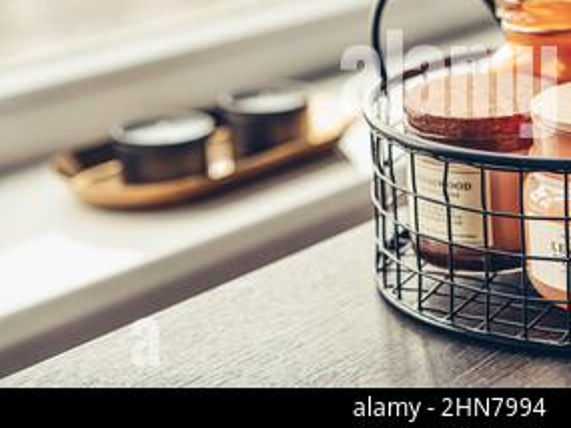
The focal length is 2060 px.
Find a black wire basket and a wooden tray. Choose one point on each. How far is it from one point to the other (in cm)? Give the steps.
Black wire basket: pixel (561, 307), depth ≈ 113.8 cm
Wooden tray: pixel (221, 163), depth ≈ 170.4 cm
Gap across the image ≈ 25.9 cm
Depth gap = 170.4 − 113.8 = 56.6 cm
Straight-line distance = √(gap across the image² + depth gap²) = √(25.9² + 56.6²) = 62.2 cm
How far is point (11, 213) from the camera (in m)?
1.615
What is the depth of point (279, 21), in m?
1.966
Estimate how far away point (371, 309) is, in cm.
117.7
